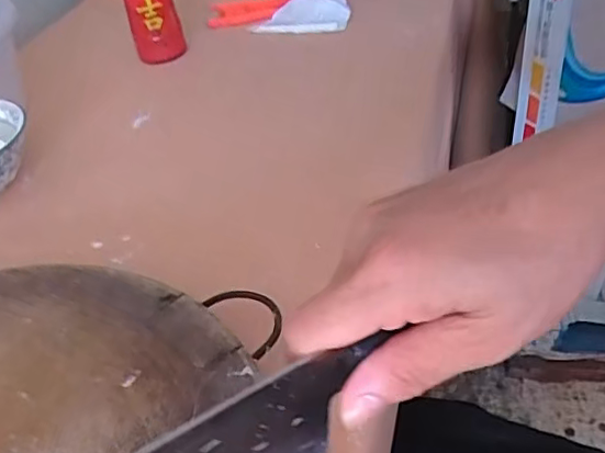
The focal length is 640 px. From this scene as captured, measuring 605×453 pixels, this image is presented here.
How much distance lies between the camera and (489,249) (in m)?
0.197

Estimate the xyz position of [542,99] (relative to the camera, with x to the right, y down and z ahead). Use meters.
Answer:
(0.312, -0.166, 0.847)

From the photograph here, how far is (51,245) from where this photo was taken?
53.8 centimetres

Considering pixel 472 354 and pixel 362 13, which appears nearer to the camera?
pixel 472 354

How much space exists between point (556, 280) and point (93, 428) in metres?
0.243

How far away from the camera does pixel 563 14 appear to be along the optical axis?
77.7cm

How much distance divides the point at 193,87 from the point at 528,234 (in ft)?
2.262

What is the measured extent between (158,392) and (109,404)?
0.027m

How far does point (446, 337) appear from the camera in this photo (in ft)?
0.673

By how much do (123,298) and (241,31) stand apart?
1.747 feet

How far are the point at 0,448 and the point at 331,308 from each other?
22.5cm

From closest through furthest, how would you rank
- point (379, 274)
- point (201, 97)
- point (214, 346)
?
point (379, 274) → point (214, 346) → point (201, 97)

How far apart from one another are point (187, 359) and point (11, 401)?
10.0cm

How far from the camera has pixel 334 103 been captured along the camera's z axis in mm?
969

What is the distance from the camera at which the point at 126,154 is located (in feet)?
2.814

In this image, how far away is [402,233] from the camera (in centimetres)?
20.2

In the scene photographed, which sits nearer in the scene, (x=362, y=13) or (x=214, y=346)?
(x=214, y=346)

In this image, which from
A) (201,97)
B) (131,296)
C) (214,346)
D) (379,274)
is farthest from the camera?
(201,97)

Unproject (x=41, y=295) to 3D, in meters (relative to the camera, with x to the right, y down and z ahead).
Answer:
(-0.172, 0.046, 0.419)

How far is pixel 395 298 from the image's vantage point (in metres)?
0.199

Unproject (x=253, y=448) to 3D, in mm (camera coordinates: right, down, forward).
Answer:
(-17, 77, 223)

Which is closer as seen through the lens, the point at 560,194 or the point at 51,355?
the point at 560,194

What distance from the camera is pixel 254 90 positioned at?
867 millimetres
